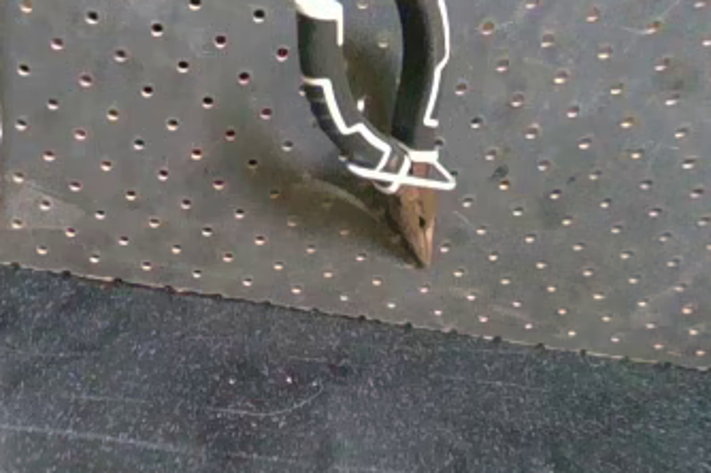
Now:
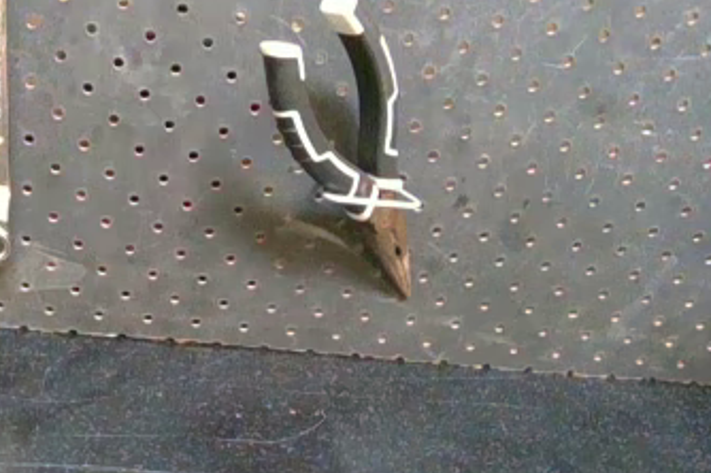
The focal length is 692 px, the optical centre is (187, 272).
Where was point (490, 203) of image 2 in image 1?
[531, 176]
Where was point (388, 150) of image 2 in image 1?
[428, 120]
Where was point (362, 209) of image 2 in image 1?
[389, 184]
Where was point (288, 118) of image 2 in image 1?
[318, 86]
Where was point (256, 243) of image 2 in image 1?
[269, 199]
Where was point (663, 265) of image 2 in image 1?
[707, 254]
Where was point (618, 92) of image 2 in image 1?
[703, 66]
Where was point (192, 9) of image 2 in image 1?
out of view
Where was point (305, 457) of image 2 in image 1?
[297, 433]
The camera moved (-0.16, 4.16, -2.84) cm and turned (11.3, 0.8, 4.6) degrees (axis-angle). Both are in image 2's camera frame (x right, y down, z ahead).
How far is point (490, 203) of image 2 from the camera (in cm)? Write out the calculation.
In image 1: (531, 176)
Lens distortion: small
Without the rotation = (531, 176) rotated by (-11.3, -0.8, -4.6) degrees = (512, 287)
Shift in y = 287 - 203 = 84 px
Pixels from centre = 287 - 272 = 15 px
Depth = (focal length · move down - pixels from centre · move ahead) / shift = (692 · 4.16 - 15 · (-2.84)) / 84 = (2878.72 - (-42.6)) / 84 = 2921.32 / 84 = 34.8 cm
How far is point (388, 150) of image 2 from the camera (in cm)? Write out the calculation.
In image 1: (428, 120)
Lens distortion: small
Without the rotation = (428, 120) rotated by (-11.3, -0.8, -4.6) degrees = (404, 241)
Shift in y = 241 - 150 = 91 px
Pixels from centre = 241 - 272 = -31 px
Depth = (focal length · move down - pixels from centre · move ahead) / shift = (692 · 4.16 - (-31) · (-2.84)) / 91 = (2878.72 - 88.04) / 91 = 2790.68 / 91 = 30.7 cm
